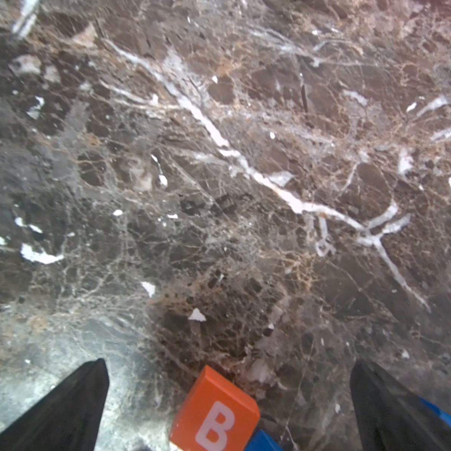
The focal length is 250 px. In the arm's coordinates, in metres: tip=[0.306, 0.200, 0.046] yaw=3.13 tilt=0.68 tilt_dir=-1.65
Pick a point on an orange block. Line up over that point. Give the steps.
Orange block: pixel (218, 417)
Where the gripper would land: (223, 351)
Gap right in the image ≈ -0.003 m
Gap up in the image ≈ -0.022 m
Image right, in the arm's axes = (cos(yaw), sin(yaw)) = (cos(3.13), sin(3.13)) = (-1.000, 0.012)
Image up, in the arm's axes = (-sin(yaw), cos(yaw)) = (-0.012, -1.000)
Move = gap right × image right + gap up × image up = -0.003 × (-1.000, 0.012) + (-0.022) × (-0.012, -1.000) = (0.003, 0.022) m
New position = tip + move = (0.306, 0.200) + (0.003, 0.022) = (0.309, 0.222) m
Distance to move = √(0.003² + 0.022²) = 0.022 m
Already lined up (within 0.02 m)? 0.022 ≥ 0.02, so no
